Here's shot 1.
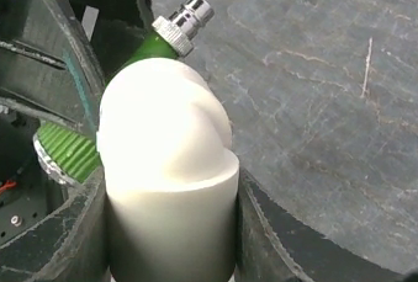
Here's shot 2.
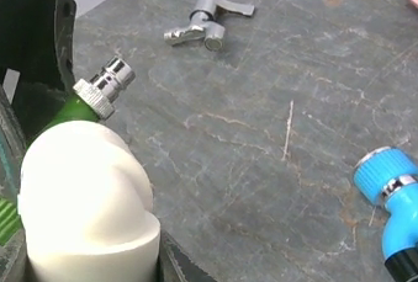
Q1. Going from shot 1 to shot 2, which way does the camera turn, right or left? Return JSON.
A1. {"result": "right"}

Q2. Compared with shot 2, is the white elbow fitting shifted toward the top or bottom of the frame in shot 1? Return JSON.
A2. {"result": "top"}

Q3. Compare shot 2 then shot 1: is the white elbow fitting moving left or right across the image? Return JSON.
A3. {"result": "right"}

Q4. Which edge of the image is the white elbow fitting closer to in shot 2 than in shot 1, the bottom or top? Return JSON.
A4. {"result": "bottom"}

